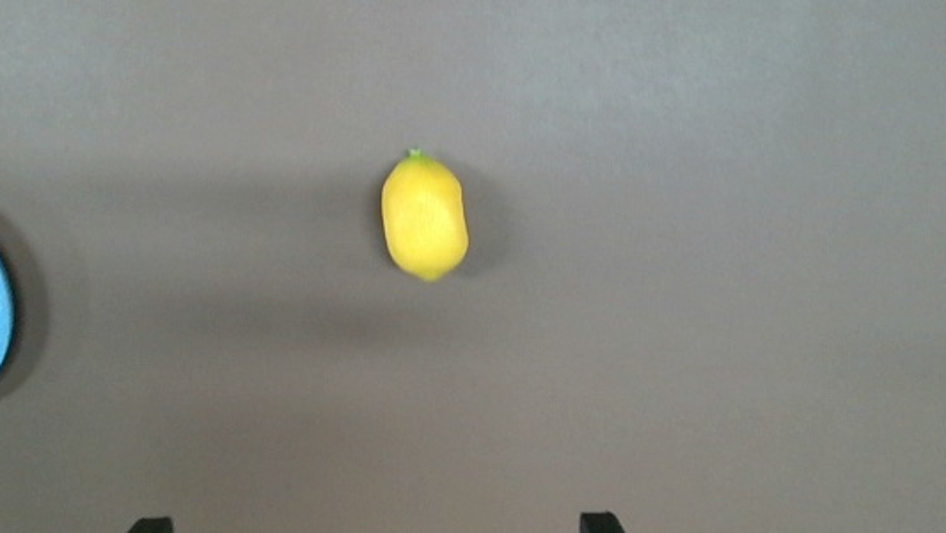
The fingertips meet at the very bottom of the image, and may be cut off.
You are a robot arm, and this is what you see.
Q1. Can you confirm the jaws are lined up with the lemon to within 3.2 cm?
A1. no

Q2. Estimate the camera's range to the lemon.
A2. ~45.7 cm

